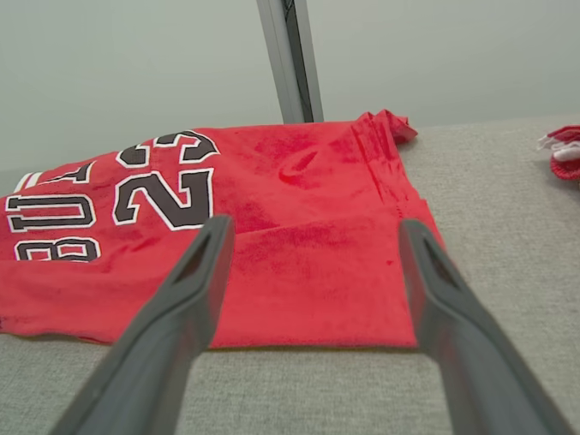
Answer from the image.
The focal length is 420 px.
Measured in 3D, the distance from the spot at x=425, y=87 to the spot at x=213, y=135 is 45 cm.
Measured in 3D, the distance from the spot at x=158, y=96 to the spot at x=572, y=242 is 69 cm.
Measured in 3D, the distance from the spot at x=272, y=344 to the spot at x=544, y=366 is 12 cm.
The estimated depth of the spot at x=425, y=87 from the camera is 66 cm.
